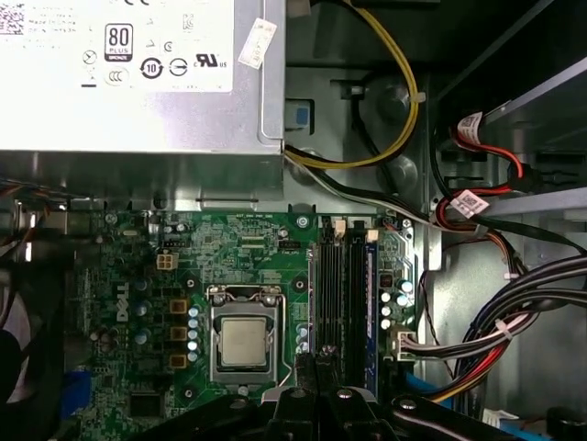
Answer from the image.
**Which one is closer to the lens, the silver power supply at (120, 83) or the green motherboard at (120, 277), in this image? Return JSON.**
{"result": "silver power supply"}

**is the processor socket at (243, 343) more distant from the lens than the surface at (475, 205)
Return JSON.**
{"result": true}

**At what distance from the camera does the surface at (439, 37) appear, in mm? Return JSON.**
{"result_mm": 216}

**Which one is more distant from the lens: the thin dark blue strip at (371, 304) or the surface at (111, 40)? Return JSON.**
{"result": "thin dark blue strip at (371, 304)"}

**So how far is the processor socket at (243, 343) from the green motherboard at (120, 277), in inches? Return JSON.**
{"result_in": 4}

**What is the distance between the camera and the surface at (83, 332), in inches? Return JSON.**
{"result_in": 10}

